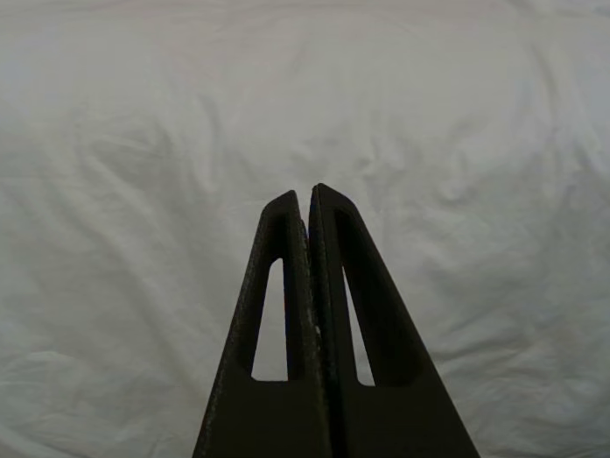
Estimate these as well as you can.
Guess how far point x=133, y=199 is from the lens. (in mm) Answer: 466 mm.
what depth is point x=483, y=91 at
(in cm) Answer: 49.5 cm.
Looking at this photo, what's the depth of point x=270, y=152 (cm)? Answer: 46.8 cm.
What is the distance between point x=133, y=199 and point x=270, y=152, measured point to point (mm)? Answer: 121 mm.
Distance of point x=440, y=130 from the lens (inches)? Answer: 18.9 in.
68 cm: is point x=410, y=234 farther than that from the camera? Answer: Nope.
